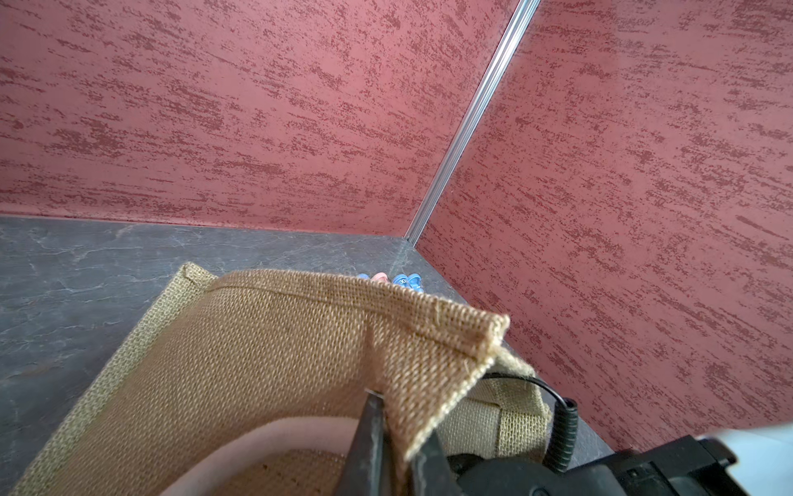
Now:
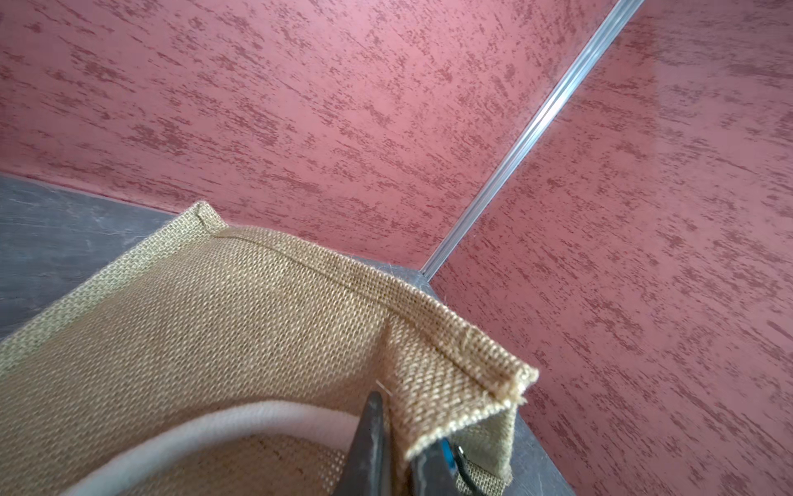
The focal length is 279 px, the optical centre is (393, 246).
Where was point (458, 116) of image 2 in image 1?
[414, 66]
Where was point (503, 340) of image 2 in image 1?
[493, 288]
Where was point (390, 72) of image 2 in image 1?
[331, 25]
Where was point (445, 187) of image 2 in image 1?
[414, 146]
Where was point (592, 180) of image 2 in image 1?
[559, 110]
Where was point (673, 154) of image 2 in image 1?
[635, 67]
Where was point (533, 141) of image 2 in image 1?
[496, 81]
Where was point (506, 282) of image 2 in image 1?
[488, 230]
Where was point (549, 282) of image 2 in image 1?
[529, 222]
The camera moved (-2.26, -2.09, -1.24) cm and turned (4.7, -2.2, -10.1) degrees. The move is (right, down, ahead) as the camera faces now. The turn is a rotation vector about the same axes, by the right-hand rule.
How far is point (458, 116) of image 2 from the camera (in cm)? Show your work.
In image 1: (414, 66)
Lens distortion: small, but non-square pixels can throw off triangulation
Depth ≈ 67.5 cm
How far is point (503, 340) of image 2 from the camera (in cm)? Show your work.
In image 1: (493, 288)
Lens distortion: small
Corrected for the turn = (493, 288) rotated by (-4.7, 2.2, 10.1) degrees = (496, 331)
Shift in y = 331 - 340 = -9 px, too small to triangulate
Depth ≈ 77.8 cm
